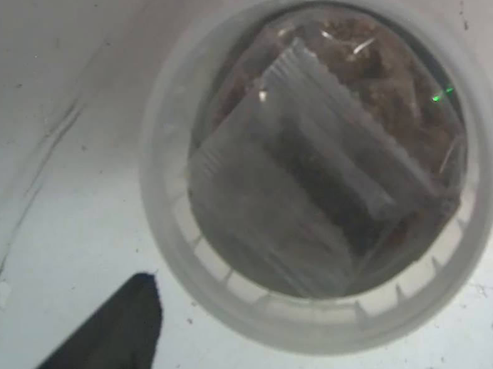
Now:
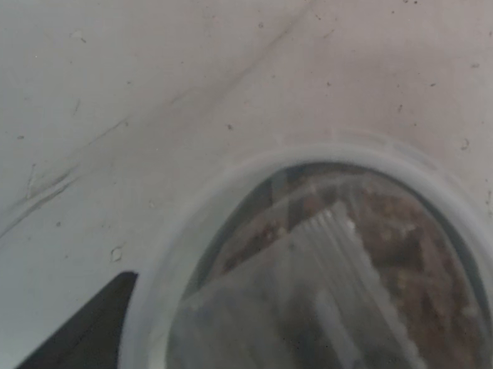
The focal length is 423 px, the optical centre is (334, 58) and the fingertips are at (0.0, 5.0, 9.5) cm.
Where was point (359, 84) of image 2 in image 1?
out of view
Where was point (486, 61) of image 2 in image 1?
out of view
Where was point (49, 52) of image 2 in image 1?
[9, 0]
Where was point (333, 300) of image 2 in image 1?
[314, 123]
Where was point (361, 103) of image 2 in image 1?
out of view
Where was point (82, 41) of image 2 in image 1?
out of view
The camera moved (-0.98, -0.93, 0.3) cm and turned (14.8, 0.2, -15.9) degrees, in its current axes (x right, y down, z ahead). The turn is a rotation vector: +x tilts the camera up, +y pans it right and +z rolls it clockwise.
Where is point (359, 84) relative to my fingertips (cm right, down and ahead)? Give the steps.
In image 1: out of view, so can't triangulate
Depth by eye ≈ 14.0 cm
Right of the camera = (x - centre x) * depth / focal length = (359 - 334) * 14.0 / 423 = 0.8 cm
Down from the camera = (y - centre y) * depth / focal length = (84 - 58) * 14.0 / 423 = 0.9 cm
From the fingertips = (right, down, depth) - fingertips = (0.8, 0.9, 14.0) - (0.0, 5.0, 9.5) = (0.8, -4.1, 4.5) cm
Between the fingers? no
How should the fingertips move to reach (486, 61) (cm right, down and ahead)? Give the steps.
In image 1: out of view, so can't triangulate
Depth by eye ≈ 13.9 cm
Right of the camera = (x - centre x) * depth / focal length = (486 - 334) * 13.9 / 423 = 5.0 cm
Down from the camera = (y - centre y) * depth / focal length = (61 - 58) * 13.9 / 423 = 0.1 cm
From the fingertips = (right, down, depth) - fingertips = (5.0, 0.1, 13.9) - (0.0, 5.0, 9.5) = (5.0, -4.9, 4.4) cm
Between the fingers? no
